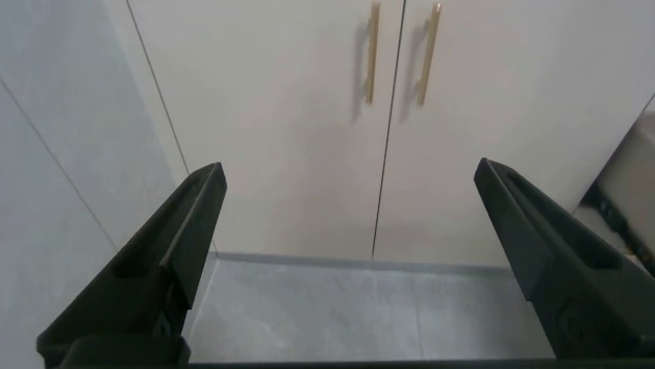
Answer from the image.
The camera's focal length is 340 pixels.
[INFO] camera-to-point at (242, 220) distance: 30 inches
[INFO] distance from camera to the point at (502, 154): 23 inches
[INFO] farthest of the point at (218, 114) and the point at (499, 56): the point at (218, 114)
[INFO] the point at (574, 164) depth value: 23 inches
